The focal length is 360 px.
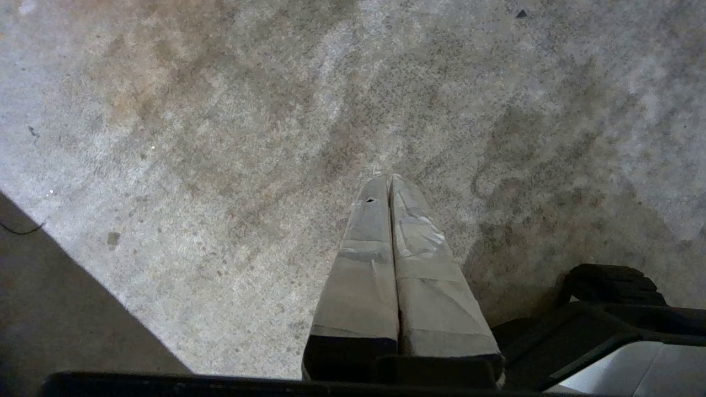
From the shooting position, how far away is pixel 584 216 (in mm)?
530

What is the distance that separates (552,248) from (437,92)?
29.4cm

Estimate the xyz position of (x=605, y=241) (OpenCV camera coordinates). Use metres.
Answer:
(0.385, 0.055, 0.535)

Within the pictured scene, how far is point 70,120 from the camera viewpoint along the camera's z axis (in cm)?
52.8

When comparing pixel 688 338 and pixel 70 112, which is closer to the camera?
pixel 688 338

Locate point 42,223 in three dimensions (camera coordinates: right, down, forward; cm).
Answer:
(-48.3, 2.7, 55.5)

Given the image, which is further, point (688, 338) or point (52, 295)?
point (52, 295)

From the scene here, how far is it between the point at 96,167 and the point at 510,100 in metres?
0.623

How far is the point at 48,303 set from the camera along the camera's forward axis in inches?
22.59

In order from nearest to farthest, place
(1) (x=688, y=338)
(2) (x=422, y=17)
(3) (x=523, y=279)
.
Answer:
(1) (x=688, y=338) → (2) (x=422, y=17) → (3) (x=523, y=279)

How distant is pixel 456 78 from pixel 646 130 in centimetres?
28.6

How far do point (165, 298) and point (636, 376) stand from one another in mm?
597

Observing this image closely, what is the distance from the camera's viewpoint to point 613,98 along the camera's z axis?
1.653 ft

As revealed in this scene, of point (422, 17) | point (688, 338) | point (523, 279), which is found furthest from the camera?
point (523, 279)

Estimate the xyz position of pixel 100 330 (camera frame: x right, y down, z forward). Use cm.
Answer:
(-40.9, 20.4, 57.8)

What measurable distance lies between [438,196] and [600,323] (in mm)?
262

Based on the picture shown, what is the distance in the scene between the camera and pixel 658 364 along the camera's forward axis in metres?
0.294

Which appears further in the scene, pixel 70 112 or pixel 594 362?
pixel 70 112

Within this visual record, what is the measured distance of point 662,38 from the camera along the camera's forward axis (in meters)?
0.491

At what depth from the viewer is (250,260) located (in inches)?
21.66

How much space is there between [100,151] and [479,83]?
0.570 metres

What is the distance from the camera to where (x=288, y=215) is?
0.539 meters

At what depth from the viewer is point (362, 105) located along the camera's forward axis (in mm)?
514
